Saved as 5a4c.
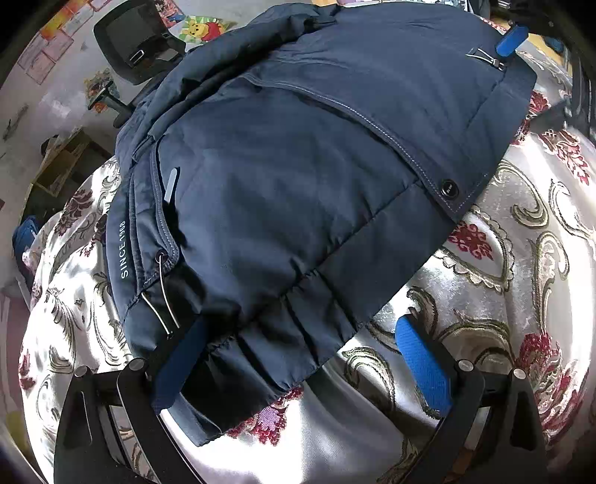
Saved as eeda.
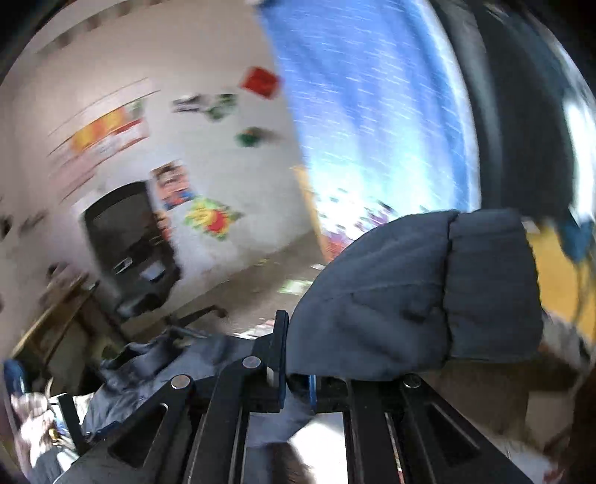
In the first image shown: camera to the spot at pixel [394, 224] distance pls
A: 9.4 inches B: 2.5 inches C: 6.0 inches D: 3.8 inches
D
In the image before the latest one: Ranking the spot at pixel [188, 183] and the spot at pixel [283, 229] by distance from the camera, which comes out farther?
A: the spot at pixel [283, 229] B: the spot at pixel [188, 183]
B
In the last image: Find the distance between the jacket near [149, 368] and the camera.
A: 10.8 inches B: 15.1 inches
B
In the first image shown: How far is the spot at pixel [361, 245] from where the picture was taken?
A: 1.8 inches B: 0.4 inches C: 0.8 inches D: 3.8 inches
D
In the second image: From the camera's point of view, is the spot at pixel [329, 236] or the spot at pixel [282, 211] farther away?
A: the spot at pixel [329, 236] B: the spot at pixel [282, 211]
B
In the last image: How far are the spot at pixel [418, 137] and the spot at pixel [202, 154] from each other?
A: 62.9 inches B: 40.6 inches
A
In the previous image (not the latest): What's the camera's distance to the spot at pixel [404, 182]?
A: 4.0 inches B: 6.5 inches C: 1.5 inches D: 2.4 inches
A
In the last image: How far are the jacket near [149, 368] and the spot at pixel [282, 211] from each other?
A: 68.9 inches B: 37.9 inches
A
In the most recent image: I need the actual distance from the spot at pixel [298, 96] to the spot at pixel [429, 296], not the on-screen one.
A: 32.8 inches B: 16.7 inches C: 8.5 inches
A
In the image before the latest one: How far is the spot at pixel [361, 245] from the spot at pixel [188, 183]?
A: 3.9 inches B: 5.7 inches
A
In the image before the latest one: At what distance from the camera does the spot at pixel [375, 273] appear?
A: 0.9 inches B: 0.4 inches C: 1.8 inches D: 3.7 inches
D
